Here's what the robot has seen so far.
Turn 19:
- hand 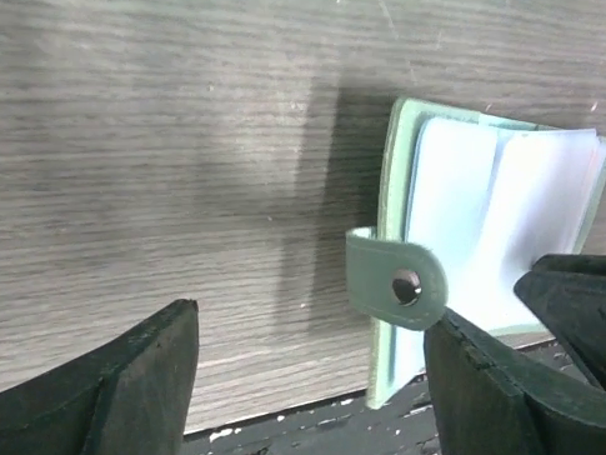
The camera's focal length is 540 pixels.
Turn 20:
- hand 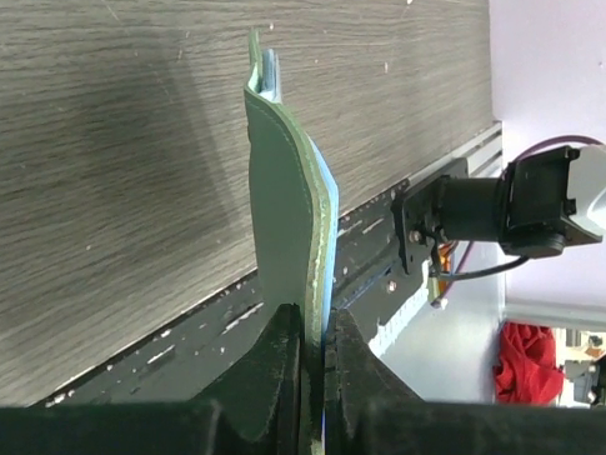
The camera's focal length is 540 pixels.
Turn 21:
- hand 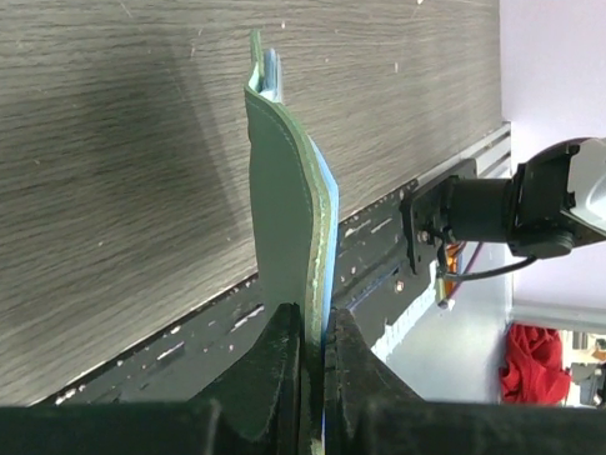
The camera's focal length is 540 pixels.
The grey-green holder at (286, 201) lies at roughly 5.4 inches from the camera.
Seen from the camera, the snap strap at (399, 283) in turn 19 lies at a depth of 5.9 inches.
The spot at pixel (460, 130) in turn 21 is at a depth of 23.3 inches.
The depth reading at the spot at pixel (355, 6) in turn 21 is 15.0 inches.
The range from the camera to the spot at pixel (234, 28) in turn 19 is 6.5 inches.
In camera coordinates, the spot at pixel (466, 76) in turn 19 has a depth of 8.3 inches.
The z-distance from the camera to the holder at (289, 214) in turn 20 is 5.5 inches.
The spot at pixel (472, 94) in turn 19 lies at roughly 8.5 inches from the camera.
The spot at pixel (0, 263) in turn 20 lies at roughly 7.3 inches from the camera.
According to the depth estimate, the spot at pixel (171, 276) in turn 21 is 9.7 inches from the camera.
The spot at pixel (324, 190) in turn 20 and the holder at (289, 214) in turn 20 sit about 0.5 inches from each other.
